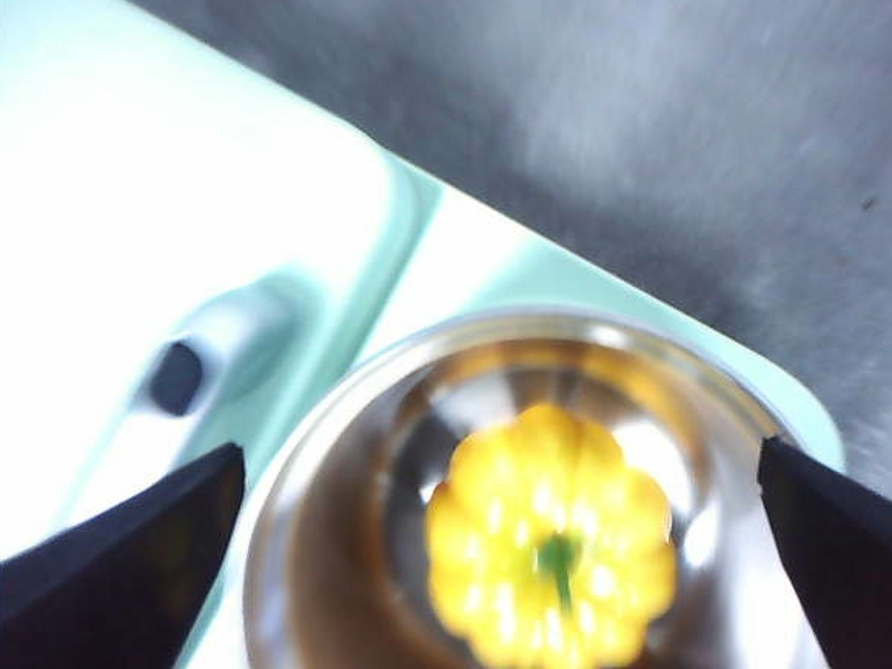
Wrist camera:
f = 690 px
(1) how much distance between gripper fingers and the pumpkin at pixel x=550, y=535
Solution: roughly 0.090 m
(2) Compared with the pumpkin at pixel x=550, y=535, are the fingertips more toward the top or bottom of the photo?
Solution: top
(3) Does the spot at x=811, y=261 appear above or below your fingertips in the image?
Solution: above
